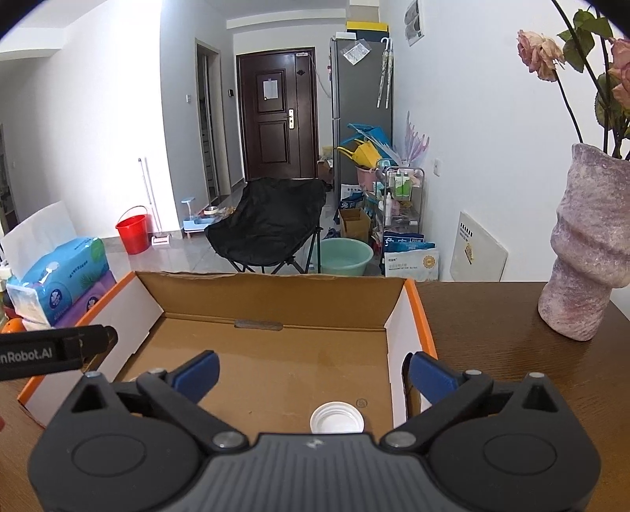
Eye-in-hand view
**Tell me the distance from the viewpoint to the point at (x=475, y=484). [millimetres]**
I'd estimate 39 mm.

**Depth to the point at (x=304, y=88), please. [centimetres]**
The point at (x=304, y=88) sits about 359 cm away.

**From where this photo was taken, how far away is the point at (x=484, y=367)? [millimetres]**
Depth: 262 mm.

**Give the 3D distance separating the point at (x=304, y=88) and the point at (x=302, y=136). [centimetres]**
Looks like 78 cm.

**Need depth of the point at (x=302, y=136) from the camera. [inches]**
157 in from the camera.

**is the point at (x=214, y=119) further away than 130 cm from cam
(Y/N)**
Y.

